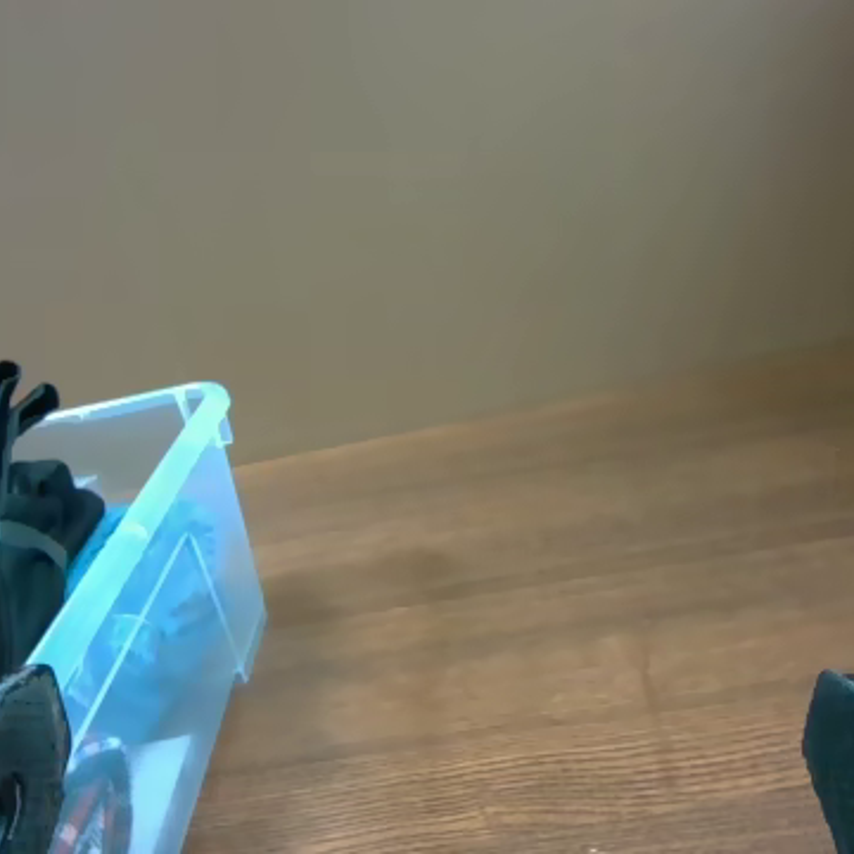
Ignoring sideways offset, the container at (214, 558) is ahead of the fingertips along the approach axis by 245 mm.
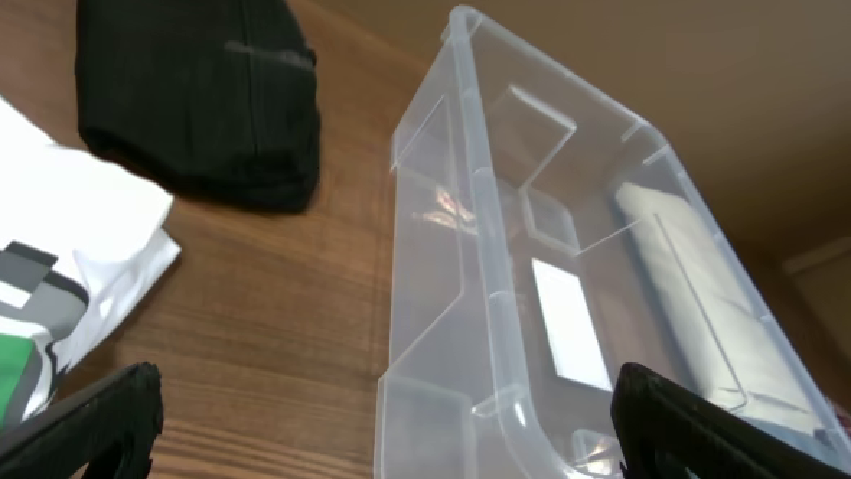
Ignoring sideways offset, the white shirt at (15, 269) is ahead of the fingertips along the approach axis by 89 mm.
